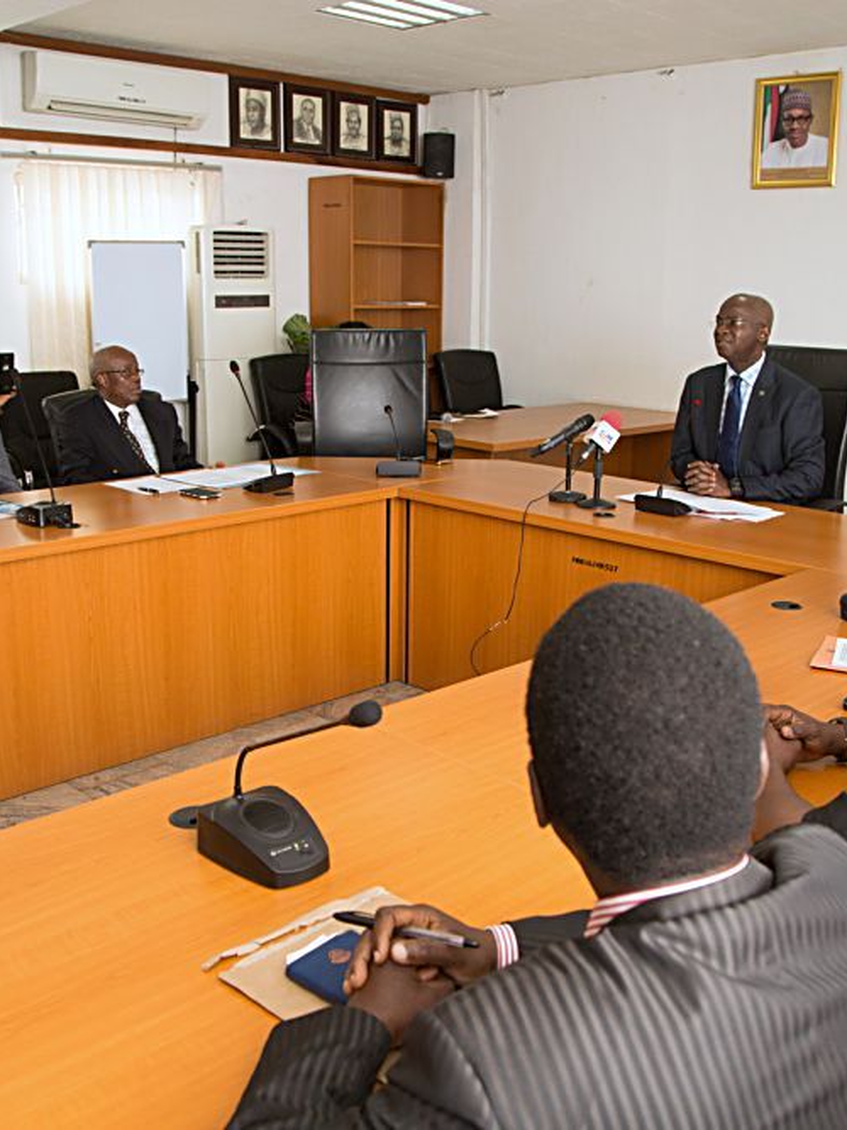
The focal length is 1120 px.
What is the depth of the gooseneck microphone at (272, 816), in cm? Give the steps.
Edge pixels: (213, 862), (382, 706)
Actual span parallel to the image plane ≈ 31.4 cm
Span in the image = √((382 − 213)² + (862 − 706)²) = 230 px
Depth = focal length × actual span / span in the image = 1120 × 31.4 / 230 = 152.9 cm
